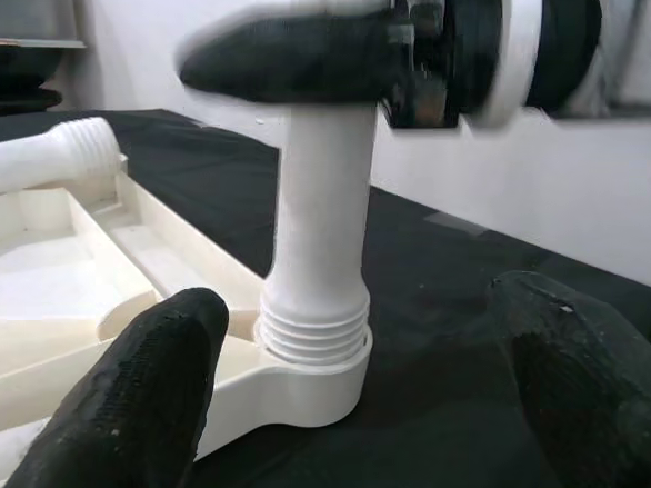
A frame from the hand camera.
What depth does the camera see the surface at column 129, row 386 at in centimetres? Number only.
6

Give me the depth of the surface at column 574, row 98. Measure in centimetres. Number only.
15

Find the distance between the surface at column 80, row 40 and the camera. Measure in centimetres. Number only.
101

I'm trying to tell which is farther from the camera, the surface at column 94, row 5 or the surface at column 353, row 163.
surface at column 94, row 5

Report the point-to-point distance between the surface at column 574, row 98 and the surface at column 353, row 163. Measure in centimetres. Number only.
8

